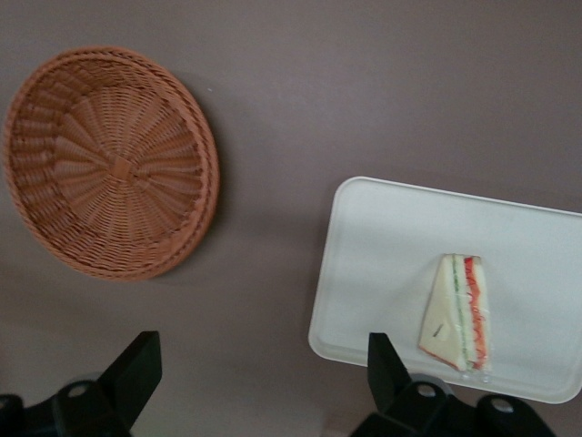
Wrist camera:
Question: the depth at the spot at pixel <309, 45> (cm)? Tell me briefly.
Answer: Somewhere near 44.1 cm.

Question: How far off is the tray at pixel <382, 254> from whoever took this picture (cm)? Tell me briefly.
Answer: 48.1 cm, roughly.

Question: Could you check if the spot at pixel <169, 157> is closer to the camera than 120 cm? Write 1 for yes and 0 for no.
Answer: 1

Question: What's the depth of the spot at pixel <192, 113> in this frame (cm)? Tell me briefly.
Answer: Looks like 41.5 cm.

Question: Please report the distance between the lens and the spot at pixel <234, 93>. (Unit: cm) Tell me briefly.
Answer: It's about 46.2 cm away.

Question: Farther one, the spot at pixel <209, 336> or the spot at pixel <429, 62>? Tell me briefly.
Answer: It would be the spot at pixel <209, 336>.

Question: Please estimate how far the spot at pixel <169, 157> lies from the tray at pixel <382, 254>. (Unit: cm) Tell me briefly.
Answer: Straight line: 31.6 cm.

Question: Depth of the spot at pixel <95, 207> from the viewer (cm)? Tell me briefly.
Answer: 50.0 cm.

